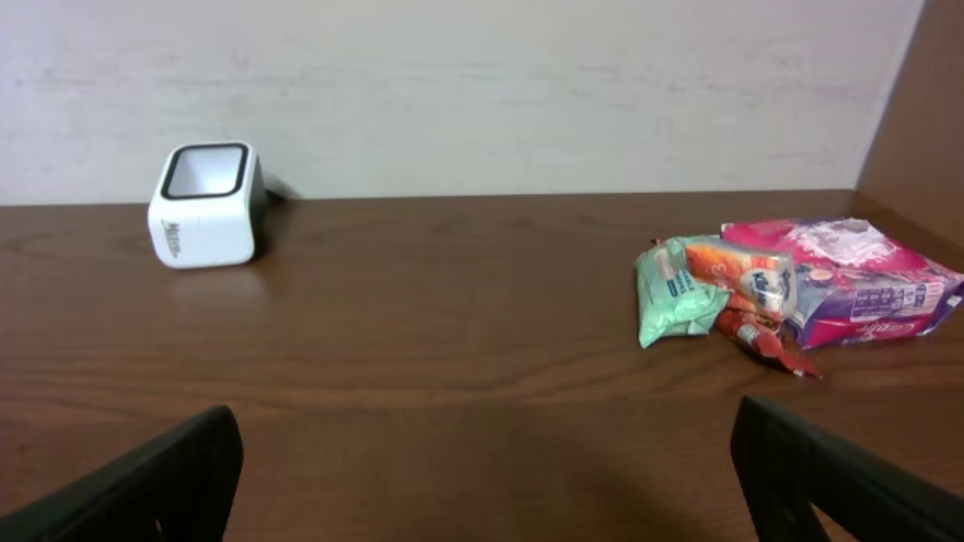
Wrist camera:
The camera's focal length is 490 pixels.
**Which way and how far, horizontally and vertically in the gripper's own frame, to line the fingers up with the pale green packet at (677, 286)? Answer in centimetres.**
right 15.3 cm; down 9.9 cm

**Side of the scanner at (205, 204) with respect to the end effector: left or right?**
left

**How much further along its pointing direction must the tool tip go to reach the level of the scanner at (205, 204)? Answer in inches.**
about 13.5 in

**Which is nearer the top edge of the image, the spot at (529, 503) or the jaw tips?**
the jaw tips

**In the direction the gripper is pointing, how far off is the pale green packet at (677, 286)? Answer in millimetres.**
about 268 mm

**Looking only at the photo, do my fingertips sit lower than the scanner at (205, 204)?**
yes

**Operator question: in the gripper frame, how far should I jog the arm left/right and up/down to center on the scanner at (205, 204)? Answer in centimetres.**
left 24.4 cm; down 5.5 cm

